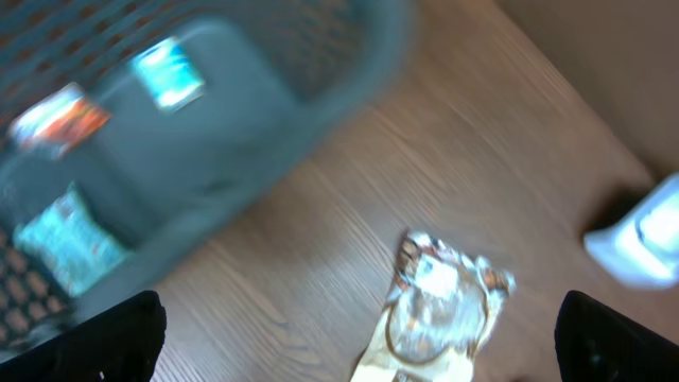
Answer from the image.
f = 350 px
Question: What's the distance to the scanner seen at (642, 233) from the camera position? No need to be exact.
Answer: 43 cm.

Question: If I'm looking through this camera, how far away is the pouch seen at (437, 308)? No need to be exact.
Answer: 44 cm.

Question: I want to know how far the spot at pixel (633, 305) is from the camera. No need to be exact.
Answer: 49 cm.

